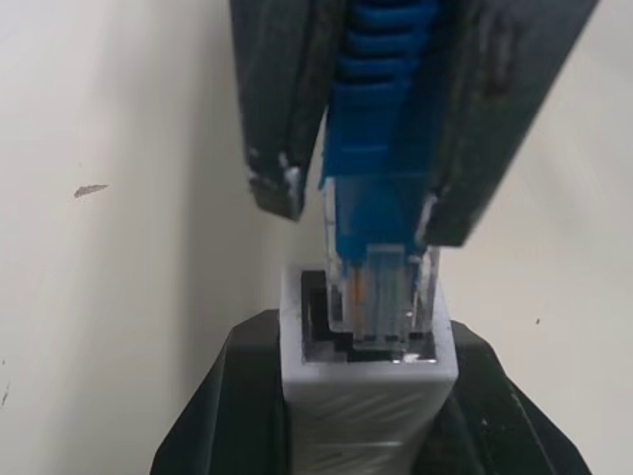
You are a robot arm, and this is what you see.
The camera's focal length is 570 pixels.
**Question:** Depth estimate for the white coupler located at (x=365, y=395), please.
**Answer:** I'd say 6.7 centimetres.

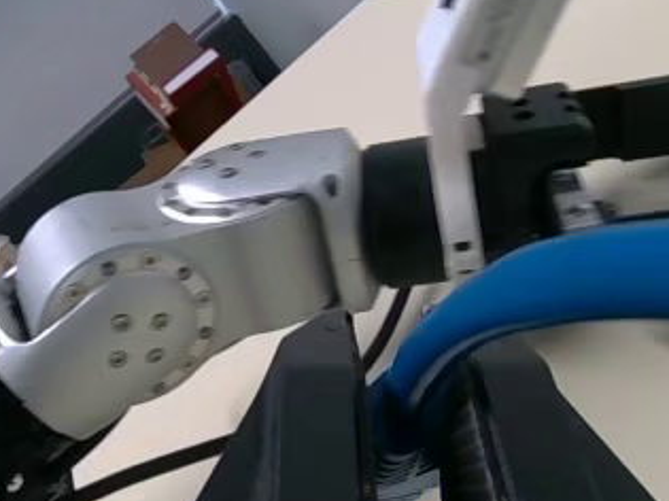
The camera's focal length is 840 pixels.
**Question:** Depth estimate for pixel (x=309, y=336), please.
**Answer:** I'd say 8.8 centimetres.

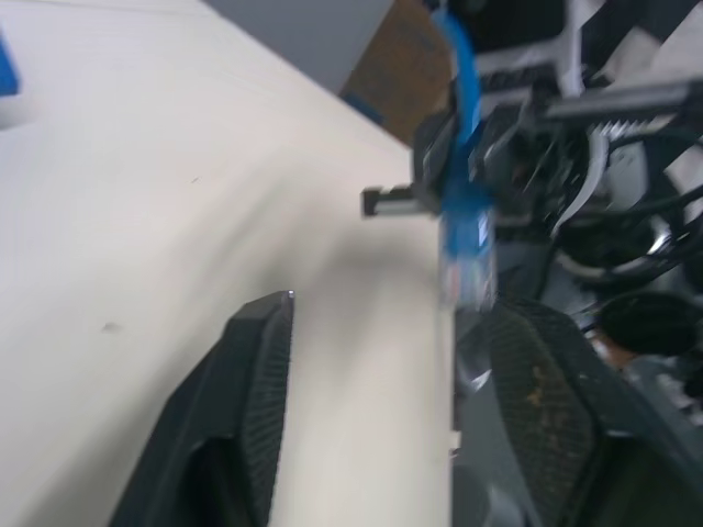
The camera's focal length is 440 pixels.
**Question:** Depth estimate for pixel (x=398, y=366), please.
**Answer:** I'd say 24.5 centimetres.

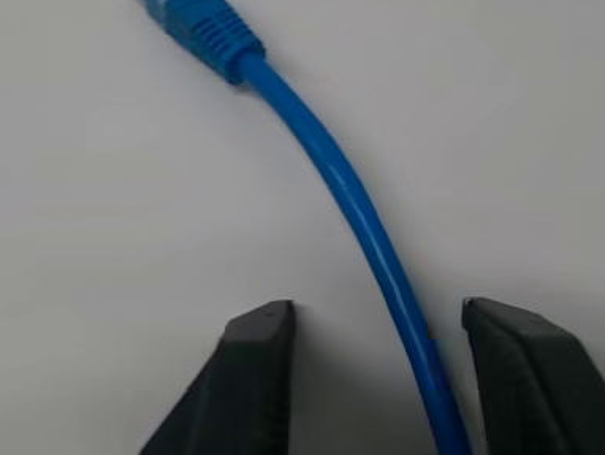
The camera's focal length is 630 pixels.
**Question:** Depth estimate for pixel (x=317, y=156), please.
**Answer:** I'd say 10.3 centimetres.

